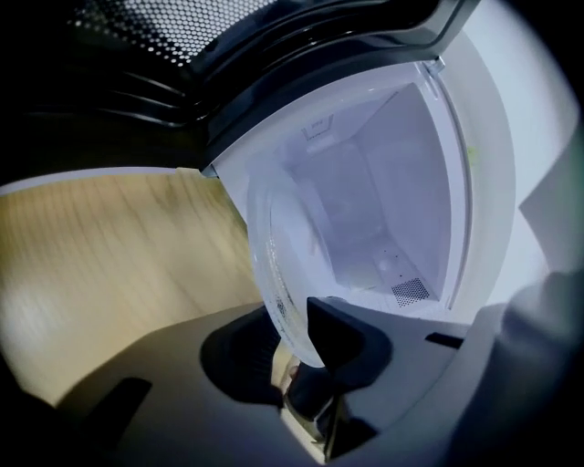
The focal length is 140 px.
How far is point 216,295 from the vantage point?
11.1 cm

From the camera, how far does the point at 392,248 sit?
29.8 centimetres

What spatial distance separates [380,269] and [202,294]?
32.3 centimetres

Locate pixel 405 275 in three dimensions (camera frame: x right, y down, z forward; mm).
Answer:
(222, 83, 221)

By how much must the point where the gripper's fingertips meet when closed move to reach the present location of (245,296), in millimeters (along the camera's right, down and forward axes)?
(-61, 16, 30)

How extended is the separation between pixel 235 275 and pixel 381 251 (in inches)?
13.21

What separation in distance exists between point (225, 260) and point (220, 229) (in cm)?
3.3

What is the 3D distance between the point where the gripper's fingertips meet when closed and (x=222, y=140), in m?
0.149

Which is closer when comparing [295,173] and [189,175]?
[189,175]

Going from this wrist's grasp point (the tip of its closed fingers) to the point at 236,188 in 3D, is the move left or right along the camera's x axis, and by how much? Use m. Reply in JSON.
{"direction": "left", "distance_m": 0.067}

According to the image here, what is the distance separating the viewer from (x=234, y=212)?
0.519ft

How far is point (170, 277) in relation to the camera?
79mm

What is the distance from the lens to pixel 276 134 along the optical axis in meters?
0.115

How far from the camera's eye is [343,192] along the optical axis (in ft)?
1.160

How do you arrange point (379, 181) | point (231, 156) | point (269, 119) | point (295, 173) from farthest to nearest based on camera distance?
point (295, 173) > point (379, 181) > point (231, 156) > point (269, 119)

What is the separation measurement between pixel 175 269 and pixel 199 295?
29 mm

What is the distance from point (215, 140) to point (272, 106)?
0.053 metres

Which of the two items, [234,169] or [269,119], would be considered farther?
[234,169]

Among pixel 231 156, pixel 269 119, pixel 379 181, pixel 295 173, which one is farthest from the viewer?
pixel 295 173

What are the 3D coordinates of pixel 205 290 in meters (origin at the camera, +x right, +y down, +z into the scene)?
(-0.075, 0.049, 0.103)

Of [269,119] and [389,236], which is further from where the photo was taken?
[389,236]

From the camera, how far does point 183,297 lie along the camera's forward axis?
0.276ft

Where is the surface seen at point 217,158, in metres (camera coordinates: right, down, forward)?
(-0.077, -0.077, 0.121)

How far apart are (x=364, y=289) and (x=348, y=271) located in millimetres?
70

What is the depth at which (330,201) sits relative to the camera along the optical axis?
14.71 inches

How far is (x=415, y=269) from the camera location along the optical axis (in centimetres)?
21.6

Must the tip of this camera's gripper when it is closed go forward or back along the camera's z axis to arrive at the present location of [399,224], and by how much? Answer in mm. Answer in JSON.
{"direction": "forward", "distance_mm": 174}
